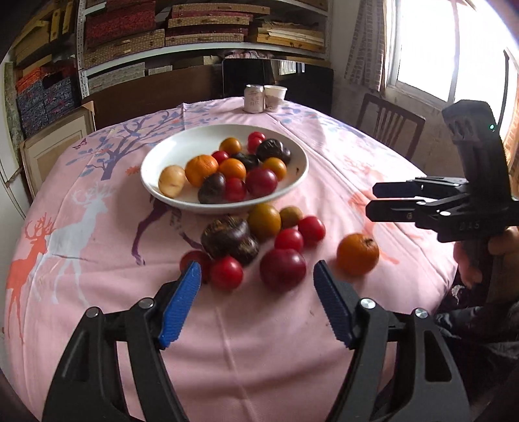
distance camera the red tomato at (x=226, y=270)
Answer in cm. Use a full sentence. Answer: Relative to the camera, the red tomato at (x=226, y=270) sits at a depth of 15.7 cm.
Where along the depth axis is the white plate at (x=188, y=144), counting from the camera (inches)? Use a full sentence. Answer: The camera sees the white plate at (x=188, y=144) at a depth of 13.7 in.
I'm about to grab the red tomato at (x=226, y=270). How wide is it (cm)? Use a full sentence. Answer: Width-wise, the red tomato at (x=226, y=270) comes in at 2.8 cm.
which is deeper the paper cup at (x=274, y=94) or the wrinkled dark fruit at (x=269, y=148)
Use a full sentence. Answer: Of the paper cup at (x=274, y=94) and the wrinkled dark fruit at (x=269, y=148), the more distant from the viewpoint is the paper cup.
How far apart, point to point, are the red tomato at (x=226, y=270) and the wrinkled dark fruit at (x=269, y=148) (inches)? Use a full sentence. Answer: The estimated distance from the wrinkled dark fruit at (x=269, y=148) to the red tomato at (x=226, y=270) is 7.7 in.
